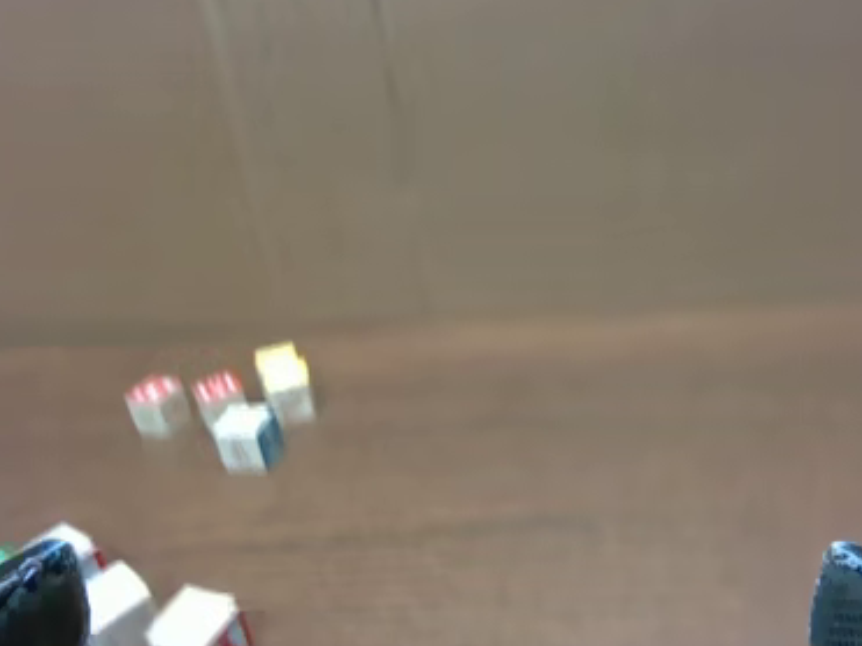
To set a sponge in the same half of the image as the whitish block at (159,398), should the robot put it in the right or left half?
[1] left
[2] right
1
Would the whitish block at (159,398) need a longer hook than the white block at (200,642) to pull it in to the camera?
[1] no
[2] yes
2
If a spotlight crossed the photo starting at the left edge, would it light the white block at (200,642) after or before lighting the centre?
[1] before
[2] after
1
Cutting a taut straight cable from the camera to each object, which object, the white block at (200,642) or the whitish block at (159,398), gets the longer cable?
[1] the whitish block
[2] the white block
1
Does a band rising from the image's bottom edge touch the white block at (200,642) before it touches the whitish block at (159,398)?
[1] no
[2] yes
2
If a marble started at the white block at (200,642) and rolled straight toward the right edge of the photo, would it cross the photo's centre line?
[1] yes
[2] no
1
